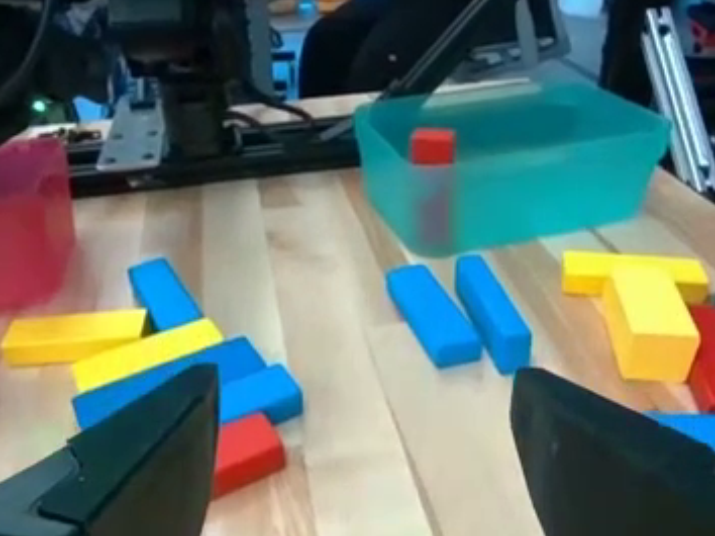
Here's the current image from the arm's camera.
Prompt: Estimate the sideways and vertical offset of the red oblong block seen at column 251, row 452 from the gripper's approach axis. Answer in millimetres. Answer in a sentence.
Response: Move the gripper 35 mm to the left and 106 mm down.

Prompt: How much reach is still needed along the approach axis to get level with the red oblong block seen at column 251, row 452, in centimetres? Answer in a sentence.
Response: The forward offset of the red oblong block seen at column 251, row 452 from the gripper's fingertips along the gripper's pointing direction is 13.7 cm.

